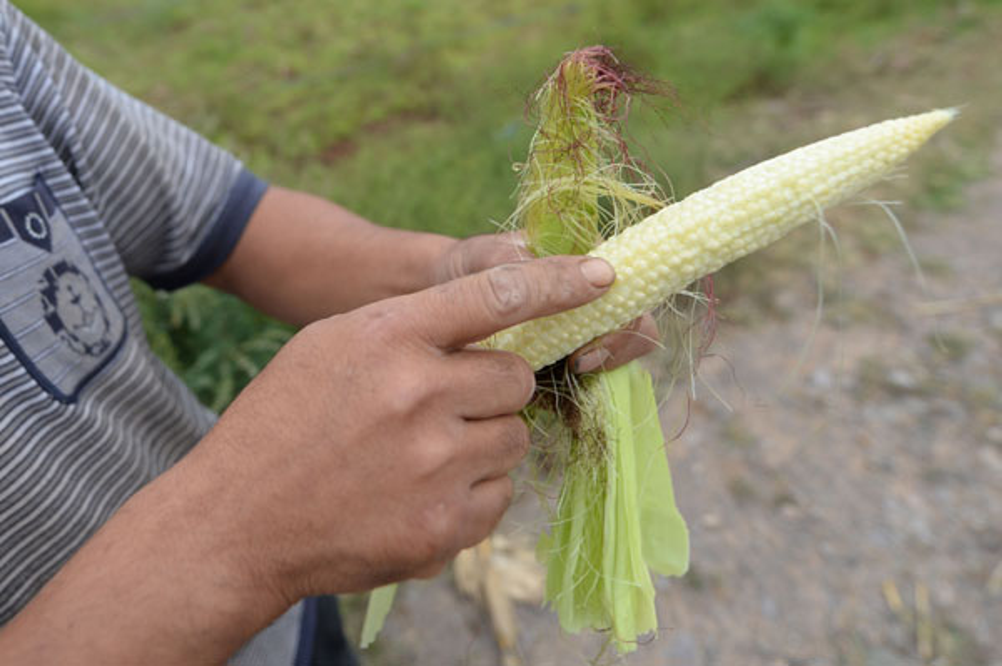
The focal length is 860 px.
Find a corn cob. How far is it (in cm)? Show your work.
Position in the image: (723, 229)
Edge pixels: (493, 346), (947, 109)
Apparent size = √((947 − 493)² + (346 − 109)²) = 512 px
Physical size ≈ 18.0 cm
Depth = focal length × physical size ÷ apparent size = 860 × 18.0 ÷ 512 = 30.2 cm
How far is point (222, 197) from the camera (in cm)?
41.1
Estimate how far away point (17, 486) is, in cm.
29.6
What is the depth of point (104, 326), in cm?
33.9
